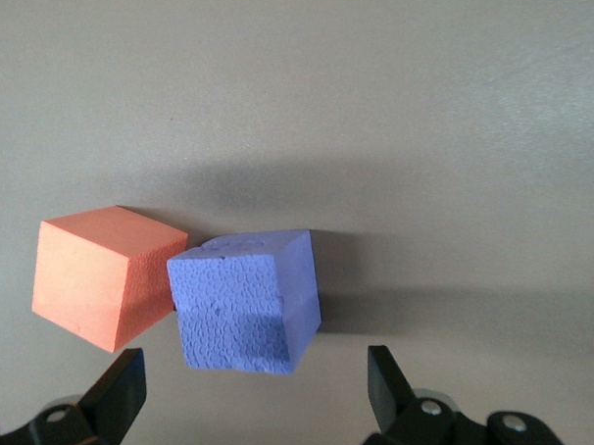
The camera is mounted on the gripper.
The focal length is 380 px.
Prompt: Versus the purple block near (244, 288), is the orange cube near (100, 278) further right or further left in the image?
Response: left

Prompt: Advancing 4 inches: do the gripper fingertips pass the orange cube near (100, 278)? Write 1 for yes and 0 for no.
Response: 1

